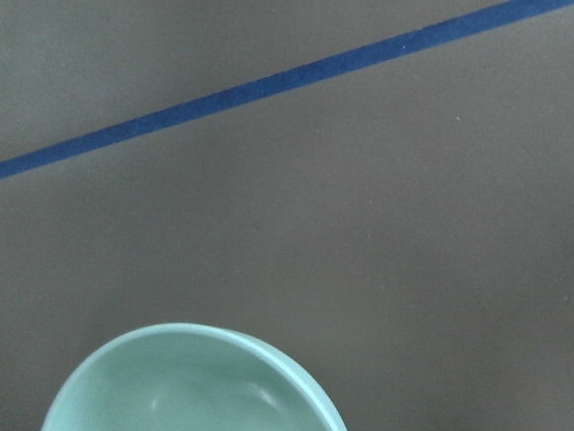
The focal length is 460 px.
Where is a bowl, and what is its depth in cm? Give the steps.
Location: (172, 396)
Edge pixels: (56, 397), (327, 397)
Span in pixels = 327 - 56 = 271 px
Real span: about 11.0 cm
Depth = focal length * real span / span in pixels = 460 * 11.0 / 271 = 18.7 cm
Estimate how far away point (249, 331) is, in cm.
22.2
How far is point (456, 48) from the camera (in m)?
0.201
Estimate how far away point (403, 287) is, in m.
0.203
